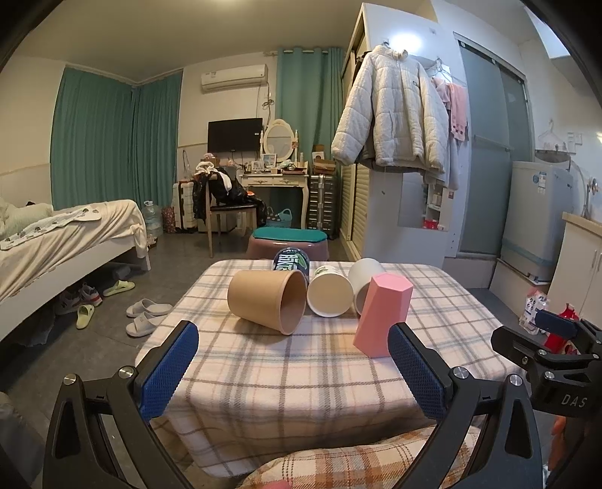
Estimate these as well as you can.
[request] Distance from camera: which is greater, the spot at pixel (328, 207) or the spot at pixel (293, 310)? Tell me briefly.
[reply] That's the spot at pixel (328, 207).
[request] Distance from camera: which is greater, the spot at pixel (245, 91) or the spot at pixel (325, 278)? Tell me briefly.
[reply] That's the spot at pixel (245, 91).
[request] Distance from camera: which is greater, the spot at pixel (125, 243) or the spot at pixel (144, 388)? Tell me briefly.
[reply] That's the spot at pixel (125, 243).
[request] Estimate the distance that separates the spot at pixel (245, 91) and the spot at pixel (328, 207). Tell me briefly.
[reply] Estimated: 188 cm.
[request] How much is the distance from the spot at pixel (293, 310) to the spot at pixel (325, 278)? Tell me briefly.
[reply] I'd say 7 cm.
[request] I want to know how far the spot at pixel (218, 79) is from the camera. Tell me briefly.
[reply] About 221 cm.
